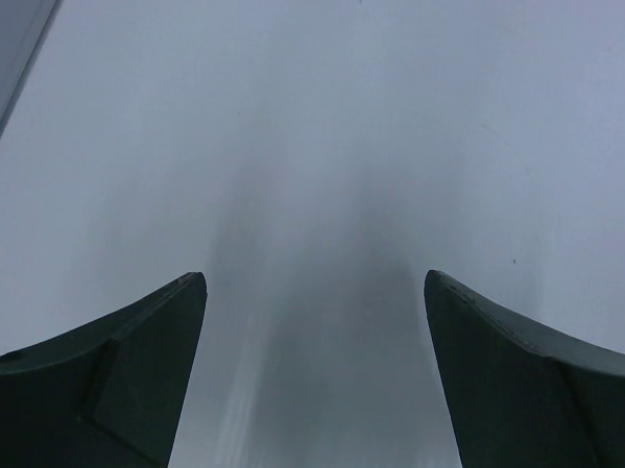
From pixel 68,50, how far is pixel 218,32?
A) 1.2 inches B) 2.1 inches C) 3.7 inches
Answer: C
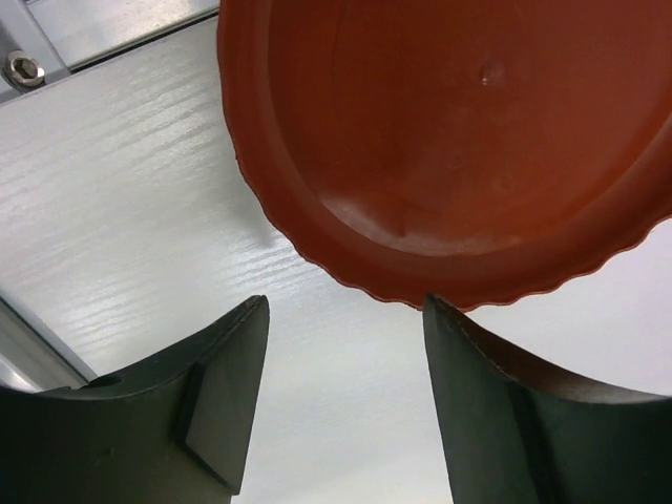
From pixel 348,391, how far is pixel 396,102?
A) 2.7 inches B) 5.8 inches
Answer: B
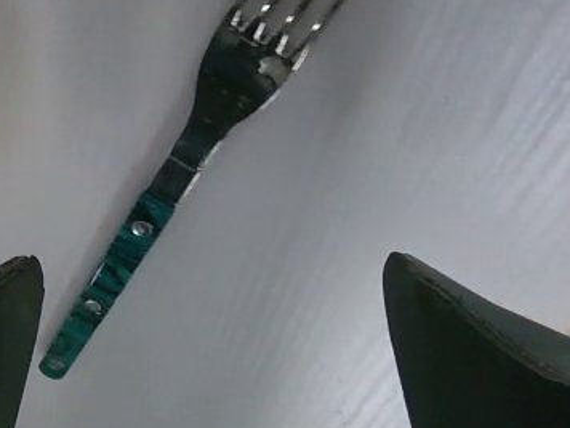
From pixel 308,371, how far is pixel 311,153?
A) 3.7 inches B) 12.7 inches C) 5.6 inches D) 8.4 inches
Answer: A
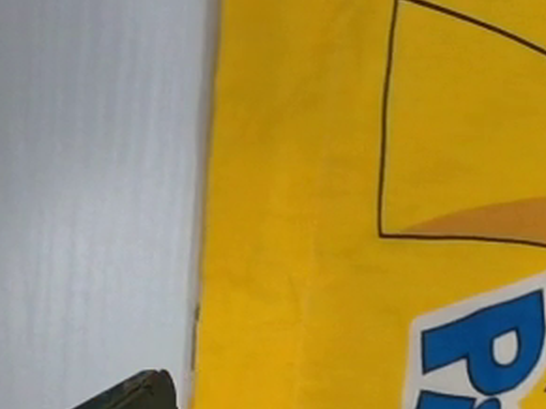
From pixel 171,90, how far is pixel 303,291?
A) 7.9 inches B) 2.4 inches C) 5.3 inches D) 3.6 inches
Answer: D
